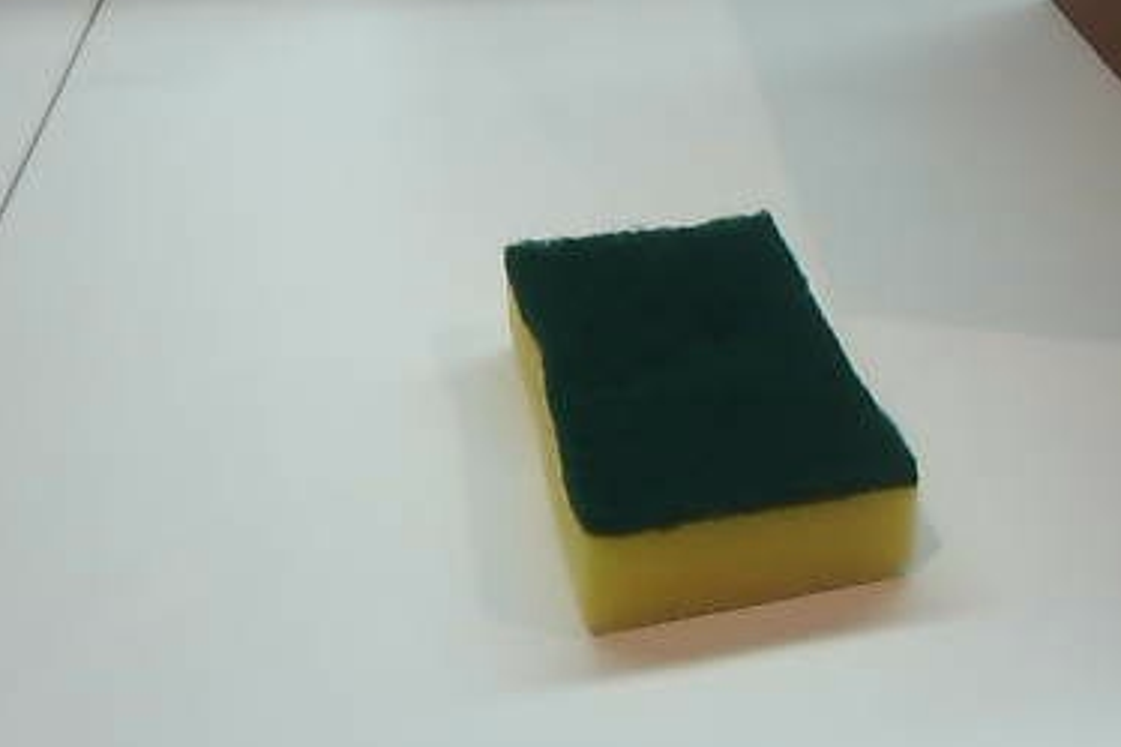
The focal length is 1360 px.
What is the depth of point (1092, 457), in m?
0.312
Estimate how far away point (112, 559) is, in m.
0.290
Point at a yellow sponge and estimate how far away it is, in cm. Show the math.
Position in the image: (708, 418)
Endpoints: (545, 442), (863, 380)
Size in pixels = √((863 − 545)² + (442 − 380)²) = 324 px
Real size ≈ 6.9 cm
Distance = focal length × real size ÷ size in pixels = 1360 × 6.9 ÷ 324 = 29.0 cm
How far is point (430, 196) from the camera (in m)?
0.408
